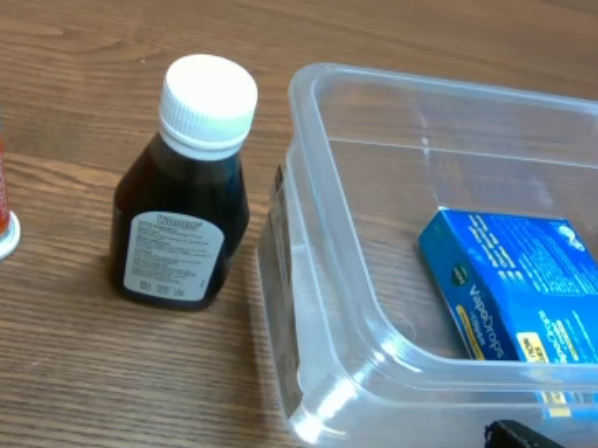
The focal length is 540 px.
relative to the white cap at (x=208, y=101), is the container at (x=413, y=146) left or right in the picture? right
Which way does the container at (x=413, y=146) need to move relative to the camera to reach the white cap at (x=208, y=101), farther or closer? closer
